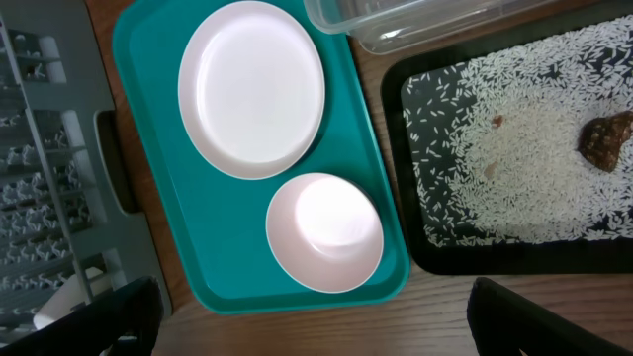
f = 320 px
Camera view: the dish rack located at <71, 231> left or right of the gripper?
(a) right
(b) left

(b)

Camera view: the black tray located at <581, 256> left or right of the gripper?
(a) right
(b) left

(a)

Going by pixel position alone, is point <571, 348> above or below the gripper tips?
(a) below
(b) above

(a)

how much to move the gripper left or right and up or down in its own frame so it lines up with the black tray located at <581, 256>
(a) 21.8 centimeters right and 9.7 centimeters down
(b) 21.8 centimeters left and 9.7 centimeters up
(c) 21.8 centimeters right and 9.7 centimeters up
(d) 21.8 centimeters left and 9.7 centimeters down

(a)

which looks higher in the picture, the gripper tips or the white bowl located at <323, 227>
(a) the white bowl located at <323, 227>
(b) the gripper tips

(a)

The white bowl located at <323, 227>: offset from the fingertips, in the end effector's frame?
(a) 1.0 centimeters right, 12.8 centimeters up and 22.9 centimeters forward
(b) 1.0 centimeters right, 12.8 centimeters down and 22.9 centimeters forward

(b)

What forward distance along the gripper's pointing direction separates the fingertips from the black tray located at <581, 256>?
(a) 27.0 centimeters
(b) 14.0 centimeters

(b)

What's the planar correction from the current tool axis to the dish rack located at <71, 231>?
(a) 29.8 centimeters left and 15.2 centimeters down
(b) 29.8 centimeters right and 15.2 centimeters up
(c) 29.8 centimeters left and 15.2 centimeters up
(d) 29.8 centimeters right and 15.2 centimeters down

(a)

